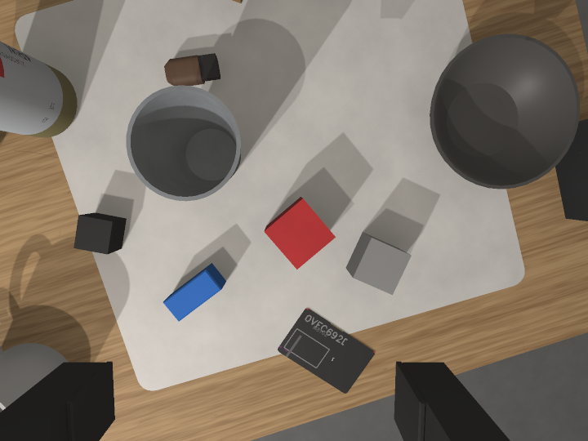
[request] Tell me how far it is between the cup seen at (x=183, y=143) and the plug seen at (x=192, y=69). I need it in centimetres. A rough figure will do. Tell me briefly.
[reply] My estimate is 7 cm.
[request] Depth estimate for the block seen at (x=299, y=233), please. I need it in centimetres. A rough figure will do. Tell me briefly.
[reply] Maybe 33 cm.
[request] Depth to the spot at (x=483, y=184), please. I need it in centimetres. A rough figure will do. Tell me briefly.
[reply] Around 33 cm.
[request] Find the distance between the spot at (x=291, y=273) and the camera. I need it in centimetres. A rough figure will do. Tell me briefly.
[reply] Its depth is about 38 cm.
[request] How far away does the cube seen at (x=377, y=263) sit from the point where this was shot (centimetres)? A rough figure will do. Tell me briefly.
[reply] The depth is 34 cm.
